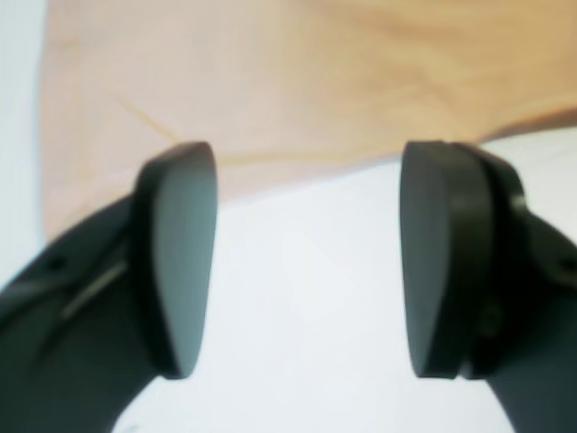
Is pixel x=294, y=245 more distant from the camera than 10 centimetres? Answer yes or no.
yes
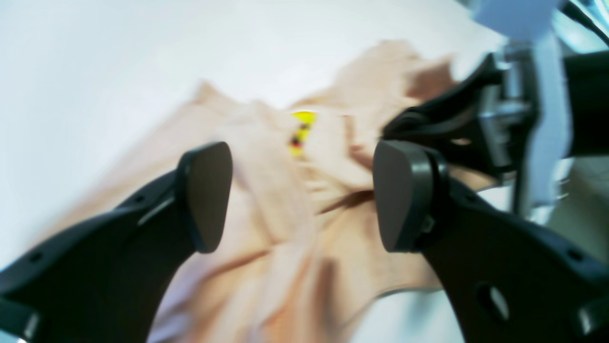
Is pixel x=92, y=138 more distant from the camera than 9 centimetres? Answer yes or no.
yes
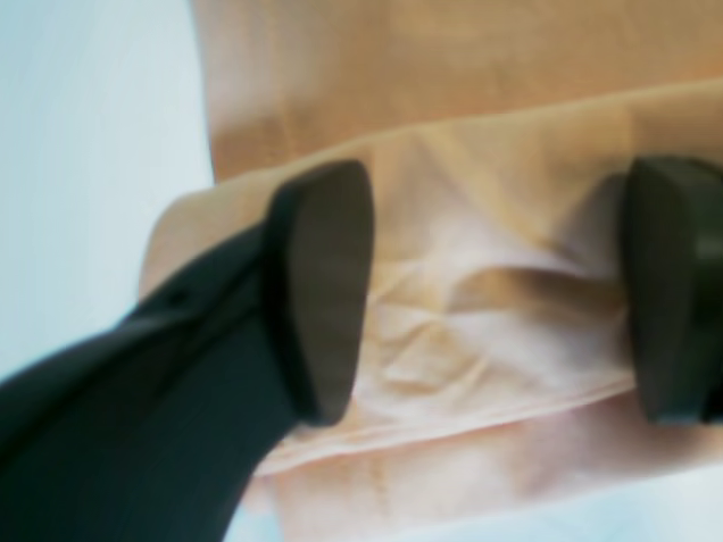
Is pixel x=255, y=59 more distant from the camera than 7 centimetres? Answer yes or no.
yes
